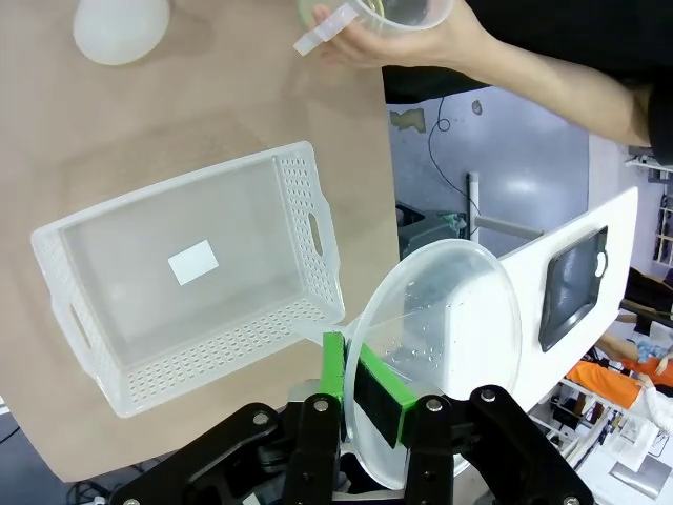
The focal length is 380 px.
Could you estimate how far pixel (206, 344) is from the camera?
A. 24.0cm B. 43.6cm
B. 43.6cm
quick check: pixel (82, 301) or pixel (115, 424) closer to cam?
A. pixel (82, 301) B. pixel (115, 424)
A. pixel (82, 301)
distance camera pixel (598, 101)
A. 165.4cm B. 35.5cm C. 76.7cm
B. 35.5cm
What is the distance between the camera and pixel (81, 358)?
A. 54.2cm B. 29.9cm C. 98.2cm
B. 29.9cm
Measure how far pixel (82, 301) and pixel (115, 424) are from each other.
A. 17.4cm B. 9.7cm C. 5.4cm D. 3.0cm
A. 17.4cm
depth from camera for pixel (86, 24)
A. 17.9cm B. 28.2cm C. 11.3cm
B. 28.2cm
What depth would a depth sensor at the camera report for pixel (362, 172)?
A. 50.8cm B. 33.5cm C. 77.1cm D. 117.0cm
A. 50.8cm
